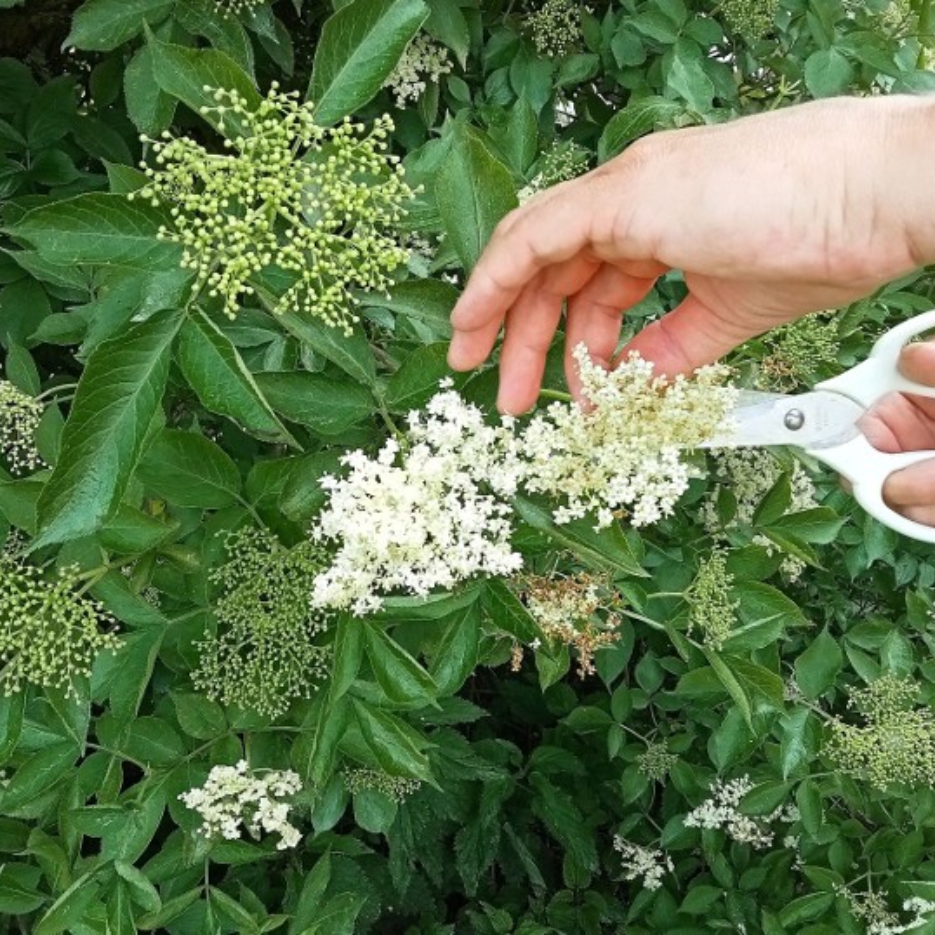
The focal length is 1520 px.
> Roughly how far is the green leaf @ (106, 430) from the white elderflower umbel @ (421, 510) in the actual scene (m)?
approx 0.108 meters
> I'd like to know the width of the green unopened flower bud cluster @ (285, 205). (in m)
Somewhere near 0.092 meters.
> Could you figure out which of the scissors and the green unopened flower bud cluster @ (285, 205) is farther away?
The scissors is further.
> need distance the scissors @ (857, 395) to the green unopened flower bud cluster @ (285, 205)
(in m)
Roughly 0.247 meters.
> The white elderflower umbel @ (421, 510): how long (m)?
Estimated 0.090 meters.
